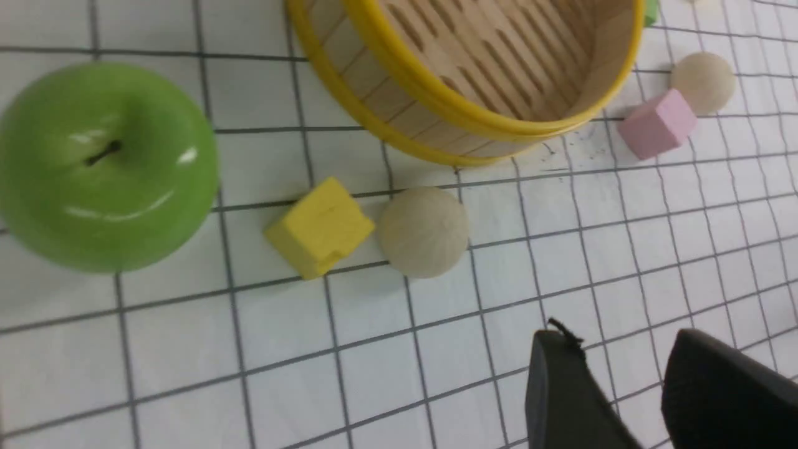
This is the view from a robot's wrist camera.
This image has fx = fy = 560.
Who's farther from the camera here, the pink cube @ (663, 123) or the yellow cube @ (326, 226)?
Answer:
The pink cube.
